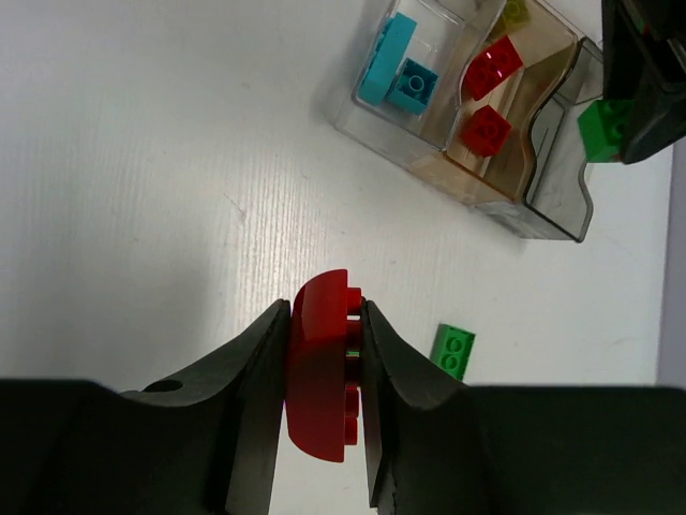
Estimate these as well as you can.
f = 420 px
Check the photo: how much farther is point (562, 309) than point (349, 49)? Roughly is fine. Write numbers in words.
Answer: Eight centimetres
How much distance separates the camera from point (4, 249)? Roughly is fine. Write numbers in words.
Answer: Twenty-seven centimetres
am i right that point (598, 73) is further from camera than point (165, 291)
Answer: Yes
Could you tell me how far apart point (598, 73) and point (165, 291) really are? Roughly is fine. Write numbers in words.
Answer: Forty-two centimetres
